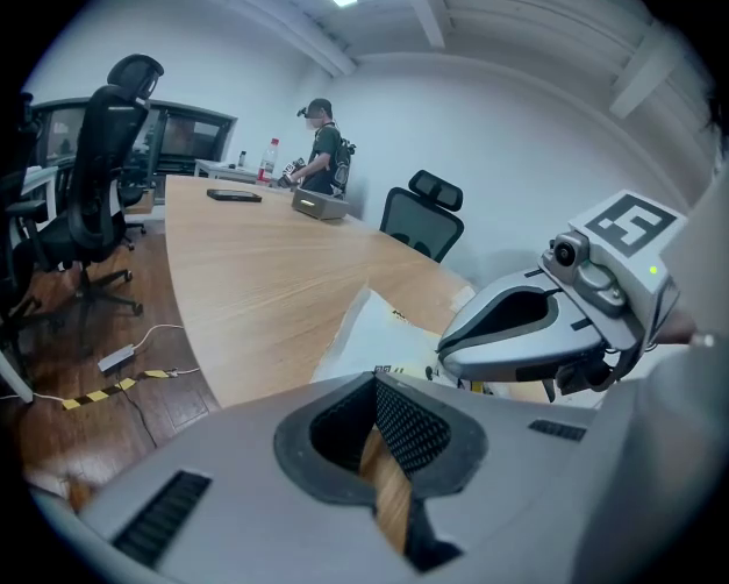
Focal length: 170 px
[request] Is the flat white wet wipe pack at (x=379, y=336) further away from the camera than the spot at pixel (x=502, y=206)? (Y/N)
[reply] N.
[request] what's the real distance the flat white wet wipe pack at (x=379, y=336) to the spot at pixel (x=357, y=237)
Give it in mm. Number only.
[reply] 427
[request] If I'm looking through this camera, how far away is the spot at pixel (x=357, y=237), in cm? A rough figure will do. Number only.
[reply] 51
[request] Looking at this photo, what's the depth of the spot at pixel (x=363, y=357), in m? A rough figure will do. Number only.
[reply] 0.12
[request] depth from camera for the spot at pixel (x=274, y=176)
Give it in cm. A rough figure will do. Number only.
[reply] 197
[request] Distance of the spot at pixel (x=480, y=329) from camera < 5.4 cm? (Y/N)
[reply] N.
